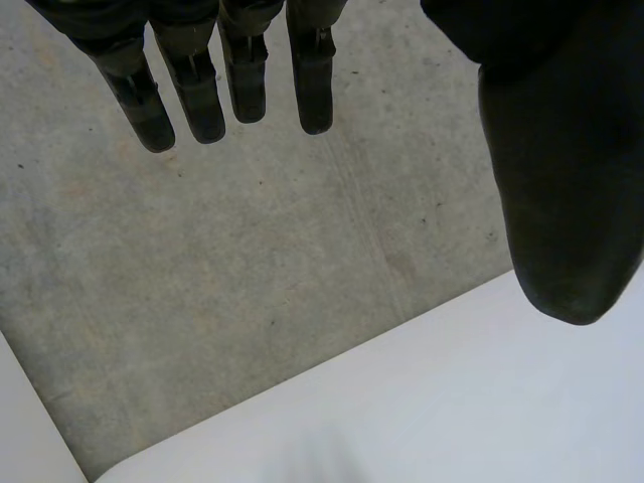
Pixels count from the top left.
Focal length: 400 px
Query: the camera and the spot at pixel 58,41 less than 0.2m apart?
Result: No
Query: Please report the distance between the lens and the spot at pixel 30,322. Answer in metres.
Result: Approximately 0.58m
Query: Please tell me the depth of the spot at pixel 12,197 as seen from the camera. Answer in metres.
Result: Approximately 0.56m
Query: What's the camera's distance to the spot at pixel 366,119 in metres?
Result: Approximately 0.65m
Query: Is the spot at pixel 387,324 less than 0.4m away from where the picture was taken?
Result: No
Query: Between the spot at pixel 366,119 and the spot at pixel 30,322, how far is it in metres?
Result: Approximately 0.60m
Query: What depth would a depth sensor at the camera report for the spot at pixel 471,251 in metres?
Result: Approximately 0.71m
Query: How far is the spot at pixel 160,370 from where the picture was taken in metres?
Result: Approximately 0.62m
